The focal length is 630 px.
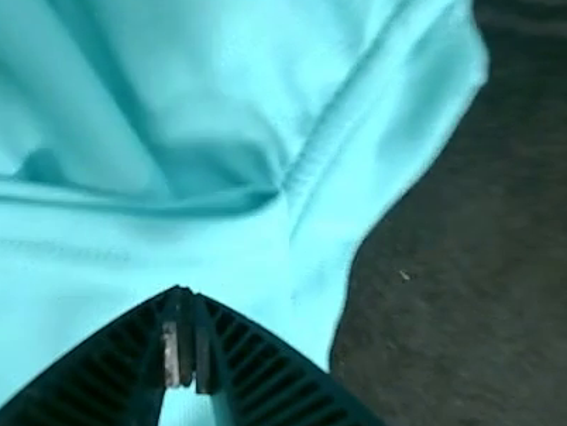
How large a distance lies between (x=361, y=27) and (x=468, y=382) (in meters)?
0.108

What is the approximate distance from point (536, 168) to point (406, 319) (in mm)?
53

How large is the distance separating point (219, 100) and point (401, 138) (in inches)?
1.80

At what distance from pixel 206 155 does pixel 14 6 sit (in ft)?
0.173

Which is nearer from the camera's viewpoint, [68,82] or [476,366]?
[68,82]

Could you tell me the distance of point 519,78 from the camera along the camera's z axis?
0.155 metres

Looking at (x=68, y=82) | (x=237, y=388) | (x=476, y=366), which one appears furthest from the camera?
(x=476, y=366)

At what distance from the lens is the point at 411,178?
0.535 feet

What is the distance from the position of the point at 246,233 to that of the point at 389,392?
73mm

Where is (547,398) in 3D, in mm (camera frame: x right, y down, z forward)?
(78, 55, 195)

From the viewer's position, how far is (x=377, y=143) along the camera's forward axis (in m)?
0.160

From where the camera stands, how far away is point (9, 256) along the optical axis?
152 mm

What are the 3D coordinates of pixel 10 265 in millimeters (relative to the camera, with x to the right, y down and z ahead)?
(-67, 13, 153)

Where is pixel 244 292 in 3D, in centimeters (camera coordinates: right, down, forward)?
(-1.0, 2.0, 15.9)

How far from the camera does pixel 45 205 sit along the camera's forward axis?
150 millimetres

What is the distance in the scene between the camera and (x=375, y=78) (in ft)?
0.505

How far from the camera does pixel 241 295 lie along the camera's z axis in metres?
0.159

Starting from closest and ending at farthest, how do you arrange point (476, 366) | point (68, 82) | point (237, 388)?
point (237, 388), point (68, 82), point (476, 366)

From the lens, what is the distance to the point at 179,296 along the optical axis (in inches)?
5.07

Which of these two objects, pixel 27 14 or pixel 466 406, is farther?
pixel 466 406

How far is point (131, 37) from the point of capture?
0.465ft

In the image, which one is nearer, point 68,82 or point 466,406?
point 68,82

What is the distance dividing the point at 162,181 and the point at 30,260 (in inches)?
1.51
